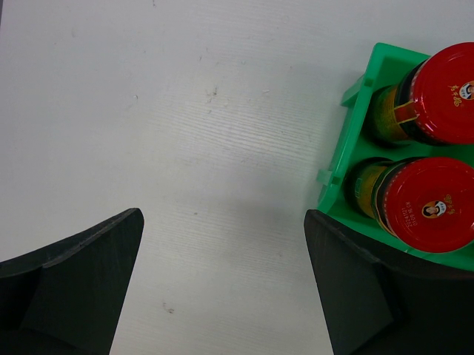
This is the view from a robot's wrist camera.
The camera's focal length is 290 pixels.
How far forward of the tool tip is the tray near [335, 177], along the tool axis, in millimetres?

84 millimetres

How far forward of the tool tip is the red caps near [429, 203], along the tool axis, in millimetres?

29 millimetres

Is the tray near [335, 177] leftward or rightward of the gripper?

right

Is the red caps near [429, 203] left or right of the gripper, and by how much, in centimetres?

13.6 centimetres to the right

